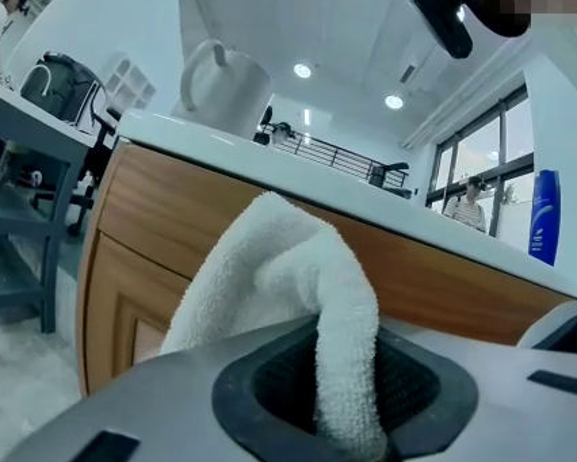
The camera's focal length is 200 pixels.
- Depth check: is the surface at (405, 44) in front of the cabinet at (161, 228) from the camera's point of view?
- No.
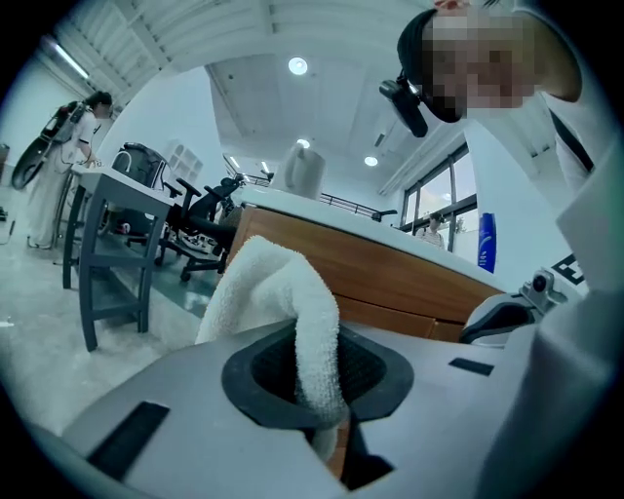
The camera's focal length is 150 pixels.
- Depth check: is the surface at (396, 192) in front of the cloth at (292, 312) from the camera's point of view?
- No.
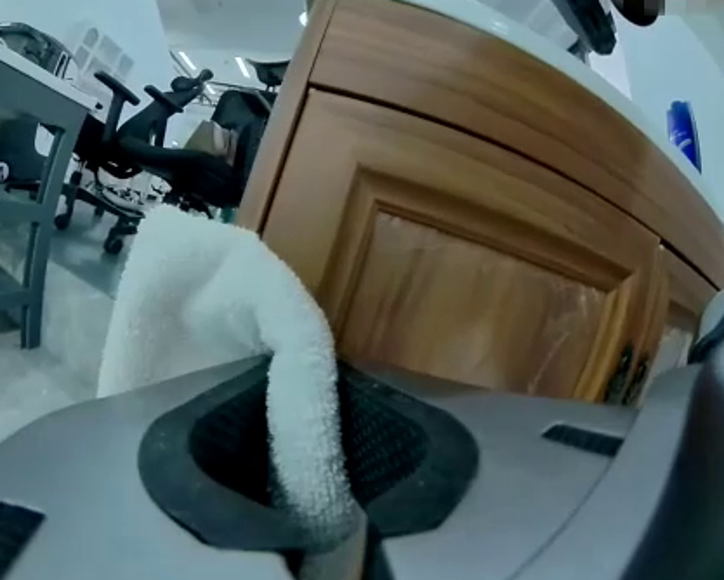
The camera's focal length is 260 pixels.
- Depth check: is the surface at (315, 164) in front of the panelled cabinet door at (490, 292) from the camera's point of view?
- Yes.
